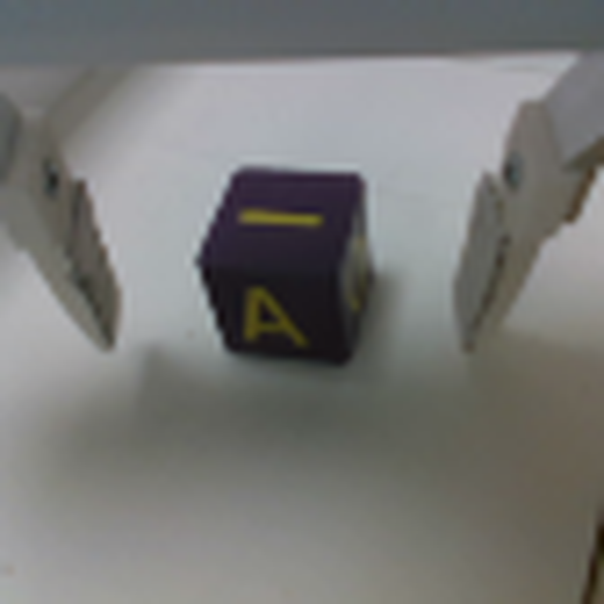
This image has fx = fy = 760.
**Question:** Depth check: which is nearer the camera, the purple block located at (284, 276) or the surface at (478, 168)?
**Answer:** The purple block located at (284, 276).

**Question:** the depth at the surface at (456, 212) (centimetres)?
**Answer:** About 22.3 cm.

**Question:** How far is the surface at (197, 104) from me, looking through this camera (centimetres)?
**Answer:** About 27.1 cm.

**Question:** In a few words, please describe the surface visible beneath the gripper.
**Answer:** A plain, whitish surface

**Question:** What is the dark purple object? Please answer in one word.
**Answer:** Block

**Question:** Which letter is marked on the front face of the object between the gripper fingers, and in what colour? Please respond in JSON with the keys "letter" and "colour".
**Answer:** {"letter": "A", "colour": "yellow"}

